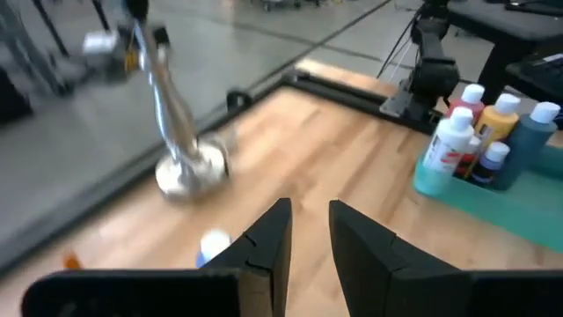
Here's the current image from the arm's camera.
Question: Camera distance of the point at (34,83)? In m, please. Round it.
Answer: 2.52 m

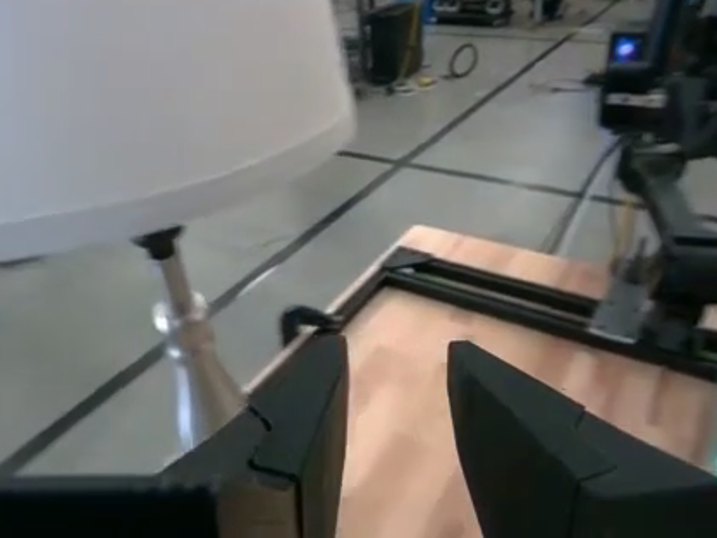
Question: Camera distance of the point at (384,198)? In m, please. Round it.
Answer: 2.88 m

